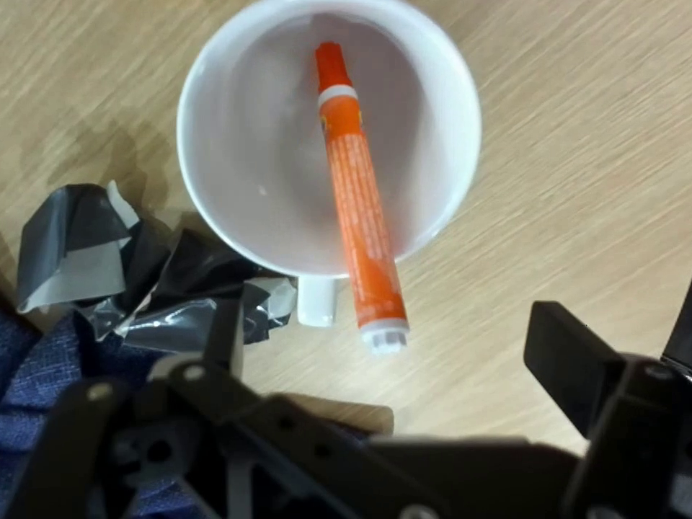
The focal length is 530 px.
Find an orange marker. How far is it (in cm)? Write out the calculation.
Position in the image: (358, 194)
Endpoints: (334, 201), (378, 192)
Apparent span = sqrt((378 - 334)^2 + (201 - 192)^2) = 45 px
Physical span ≈ 1.4 cm
Distance = focal length * physical span / apparent span = 530 * 1.4 / 45 = 16.5 cm
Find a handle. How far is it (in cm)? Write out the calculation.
Position in the image: (317, 303)
Endpoints: (297, 300), (335, 302)
Apparent span = sqrt((335 - 297)^2 + (302 - 300)^2) = 38 px
Physical span ≈ 1.4 cm
Distance = focal length * physical span / apparent span = 530 * 1.4 / 38 = 19.5 cm
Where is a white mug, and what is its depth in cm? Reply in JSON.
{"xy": [276, 158], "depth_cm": 20.5}
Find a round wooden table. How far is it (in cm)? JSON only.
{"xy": [575, 181], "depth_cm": 25.7}
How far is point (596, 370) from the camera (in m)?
0.126
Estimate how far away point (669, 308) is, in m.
0.294
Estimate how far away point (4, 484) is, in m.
0.304
